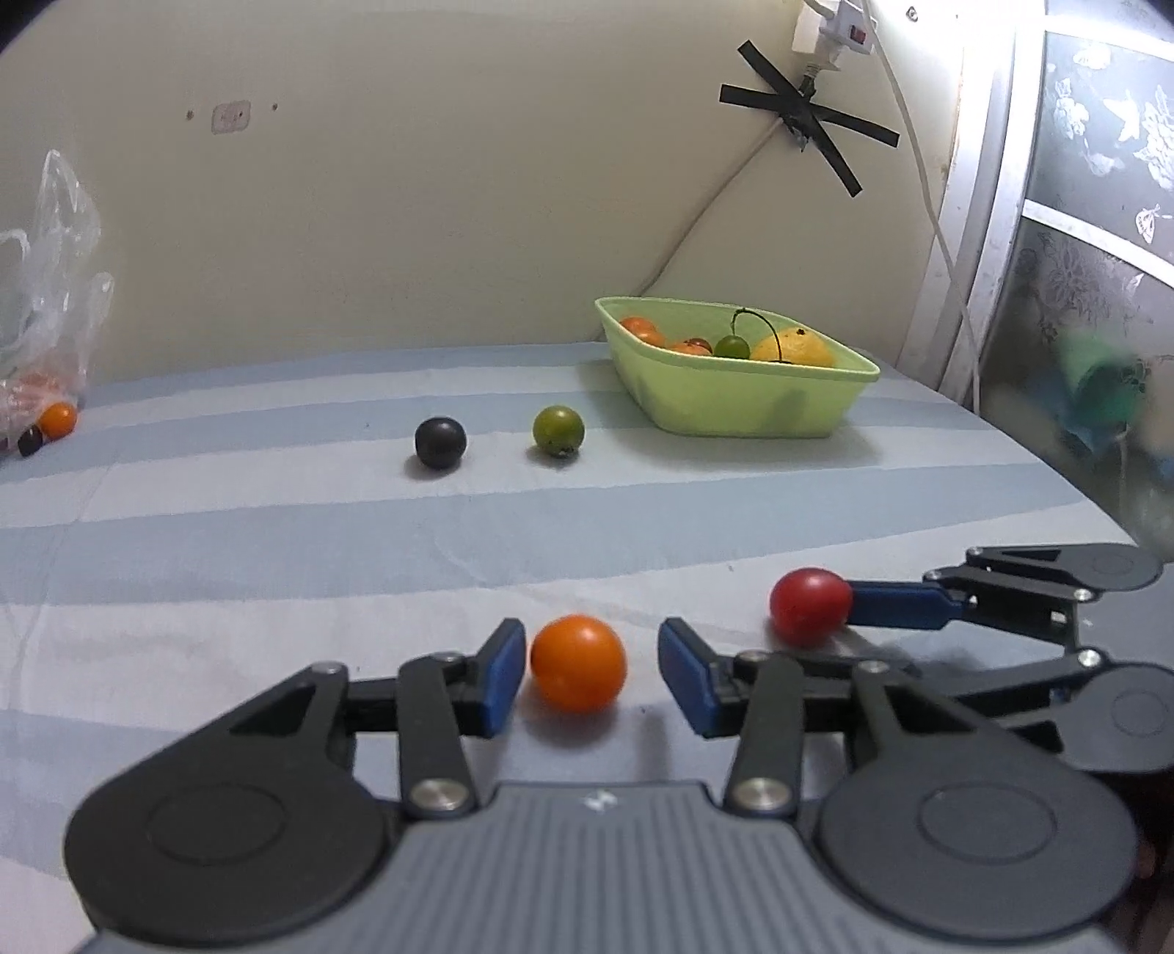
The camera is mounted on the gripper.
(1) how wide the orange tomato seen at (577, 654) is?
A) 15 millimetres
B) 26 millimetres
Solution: B) 26 millimetres
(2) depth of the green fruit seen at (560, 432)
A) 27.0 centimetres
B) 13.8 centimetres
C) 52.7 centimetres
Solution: A) 27.0 centimetres
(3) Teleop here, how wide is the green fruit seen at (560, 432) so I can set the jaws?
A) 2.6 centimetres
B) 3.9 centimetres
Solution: A) 2.6 centimetres
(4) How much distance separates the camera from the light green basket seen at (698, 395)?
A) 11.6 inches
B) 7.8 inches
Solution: A) 11.6 inches
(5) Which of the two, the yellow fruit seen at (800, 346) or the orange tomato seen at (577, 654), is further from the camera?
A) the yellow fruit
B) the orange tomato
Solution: A) the yellow fruit
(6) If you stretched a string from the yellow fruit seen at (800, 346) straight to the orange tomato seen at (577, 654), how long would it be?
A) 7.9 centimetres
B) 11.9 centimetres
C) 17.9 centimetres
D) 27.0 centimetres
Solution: D) 27.0 centimetres
